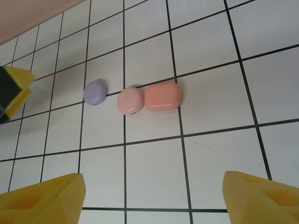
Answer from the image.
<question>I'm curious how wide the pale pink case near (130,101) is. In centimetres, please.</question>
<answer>Roughly 4.8 centimetres.</answer>
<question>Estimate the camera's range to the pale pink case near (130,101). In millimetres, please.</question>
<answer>309 millimetres.</answer>
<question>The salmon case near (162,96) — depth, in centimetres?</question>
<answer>The camera is 28.5 centimetres from the salmon case near (162,96).</answer>
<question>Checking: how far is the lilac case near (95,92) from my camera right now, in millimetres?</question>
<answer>About 360 millimetres.</answer>
